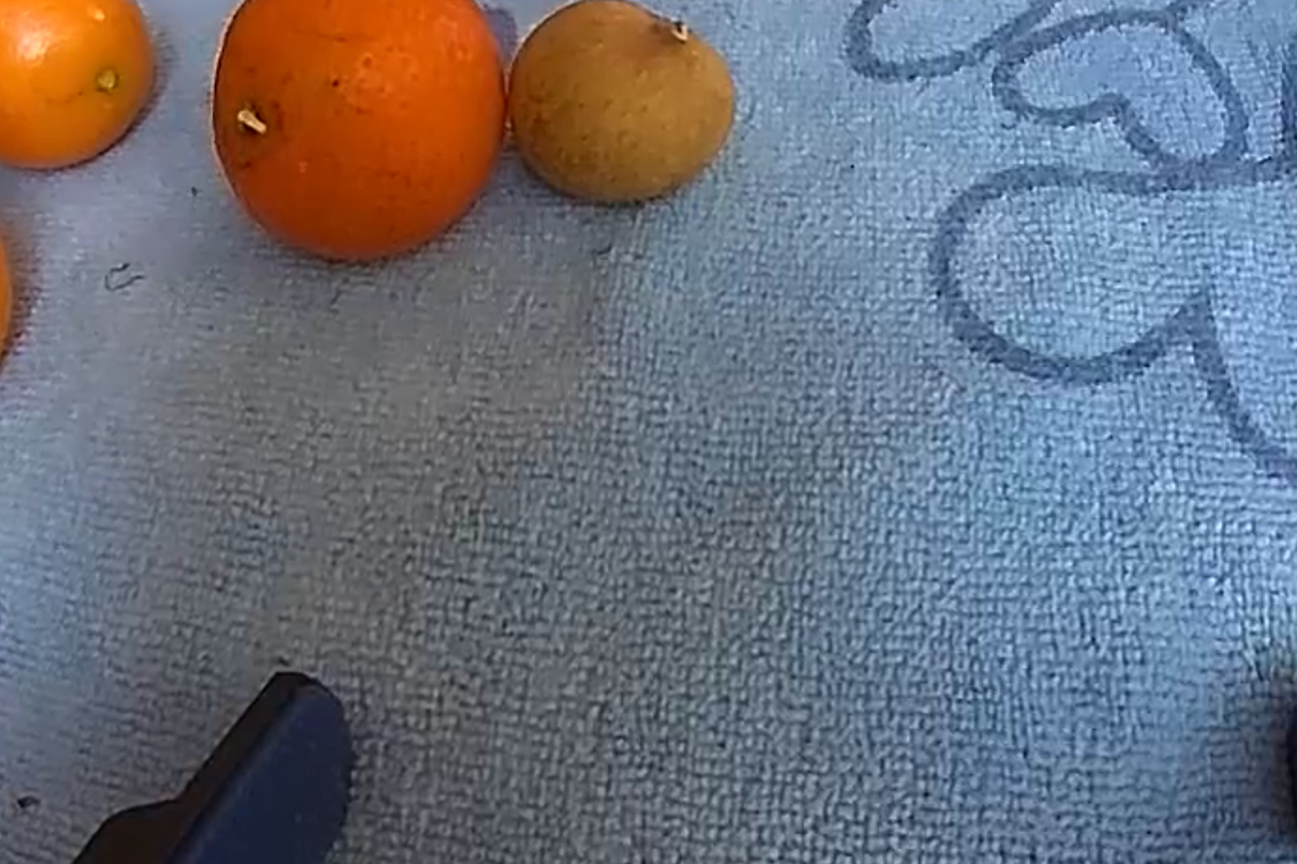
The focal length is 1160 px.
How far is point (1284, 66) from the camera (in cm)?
15.9
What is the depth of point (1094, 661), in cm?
11.1
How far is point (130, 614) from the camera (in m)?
0.12
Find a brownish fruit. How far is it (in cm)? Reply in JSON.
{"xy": [614, 96], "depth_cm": 13.3}
